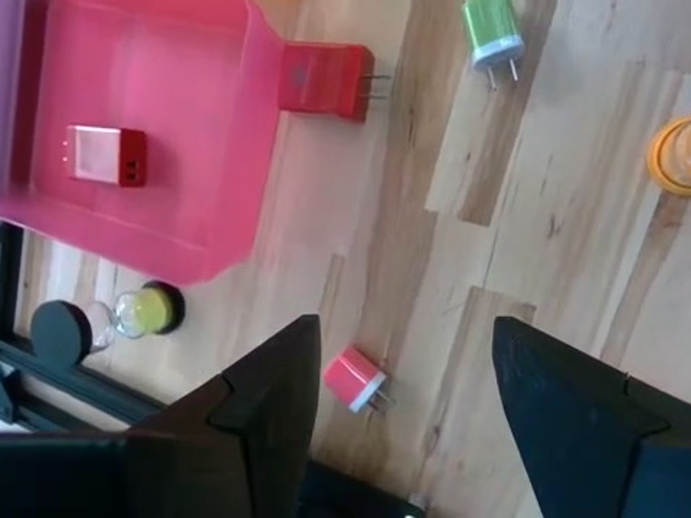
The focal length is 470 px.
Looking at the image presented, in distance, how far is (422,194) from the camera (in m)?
0.31

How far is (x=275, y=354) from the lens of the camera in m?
0.08

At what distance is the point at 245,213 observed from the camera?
33.7 centimetres

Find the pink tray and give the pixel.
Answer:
(209, 173)

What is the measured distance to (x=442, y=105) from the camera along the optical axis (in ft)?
0.99

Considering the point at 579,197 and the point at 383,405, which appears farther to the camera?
the point at 383,405

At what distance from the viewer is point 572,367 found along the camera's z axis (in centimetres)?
7.7

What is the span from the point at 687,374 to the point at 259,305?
0.951ft

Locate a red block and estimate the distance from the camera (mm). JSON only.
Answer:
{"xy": [326, 81], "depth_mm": 301}

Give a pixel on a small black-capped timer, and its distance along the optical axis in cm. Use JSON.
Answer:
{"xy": [113, 317], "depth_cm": 34.2}

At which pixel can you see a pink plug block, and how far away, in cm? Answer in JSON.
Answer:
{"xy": [357, 377], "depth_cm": 31.4}

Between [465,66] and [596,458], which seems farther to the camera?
[465,66]

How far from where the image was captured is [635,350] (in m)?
0.28

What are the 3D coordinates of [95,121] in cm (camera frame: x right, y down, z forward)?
(-21.3, -11.7, 40.3)

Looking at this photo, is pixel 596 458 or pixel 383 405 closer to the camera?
pixel 596 458

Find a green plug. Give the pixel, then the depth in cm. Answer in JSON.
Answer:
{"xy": [488, 28], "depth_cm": 26.0}

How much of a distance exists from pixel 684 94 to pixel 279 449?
29.7 centimetres

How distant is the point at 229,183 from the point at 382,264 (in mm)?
116

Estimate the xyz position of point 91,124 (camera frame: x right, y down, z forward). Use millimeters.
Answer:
(-217, -115, 404)

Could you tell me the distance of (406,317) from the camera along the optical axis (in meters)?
0.33

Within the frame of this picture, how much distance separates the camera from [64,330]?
304 millimetres

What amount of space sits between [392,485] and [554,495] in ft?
0.97
